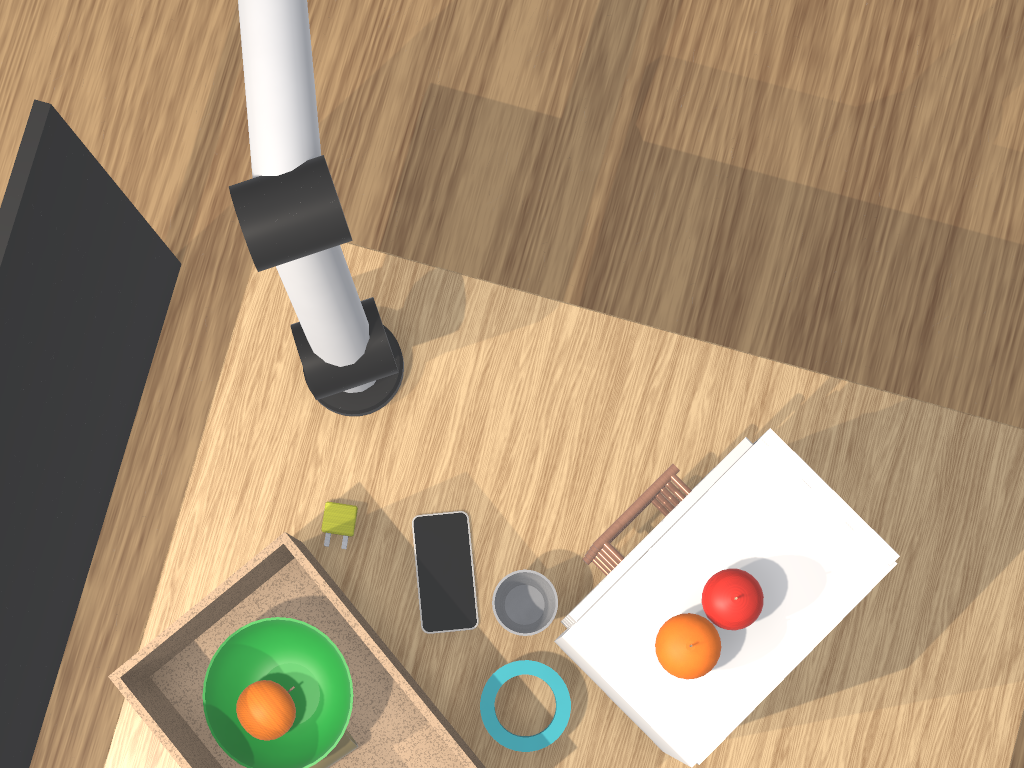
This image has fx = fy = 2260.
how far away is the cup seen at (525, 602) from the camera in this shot roughly 2.81 m
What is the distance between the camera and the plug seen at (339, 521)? roughly 2.81 m
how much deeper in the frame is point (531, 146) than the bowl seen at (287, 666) roughly 0.86 m
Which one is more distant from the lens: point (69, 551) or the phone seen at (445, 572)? point (69, 551)
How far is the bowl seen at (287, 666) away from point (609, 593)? roughly 0.54 m
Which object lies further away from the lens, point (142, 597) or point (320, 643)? point (142, 597)
